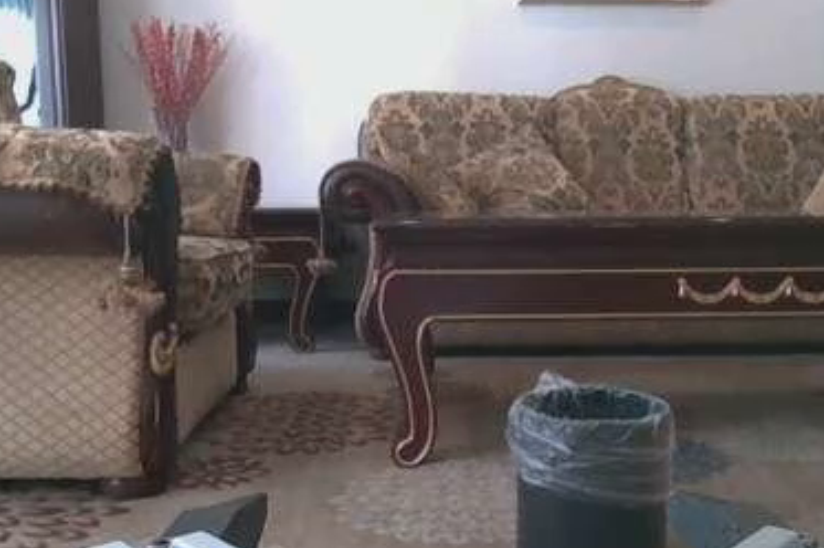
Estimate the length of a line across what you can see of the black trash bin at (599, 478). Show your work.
Actual span ≈ 20.7 cm
Opposite edges: (518, 478), (670, 478)
Apparent span = 670 - 518 = 152 px
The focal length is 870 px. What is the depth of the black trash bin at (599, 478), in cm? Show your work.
Distance = focal length × actual span / apparent span = 870 × 20.7 / 152 = 118.5 cm
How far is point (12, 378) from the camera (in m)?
1.538
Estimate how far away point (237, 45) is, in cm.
369.1
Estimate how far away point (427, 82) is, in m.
3.727
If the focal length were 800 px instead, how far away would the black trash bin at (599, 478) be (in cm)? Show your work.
Distance = focal length × actual span / apparent span = 800 × 20.7 / 152 = 108.9 cm
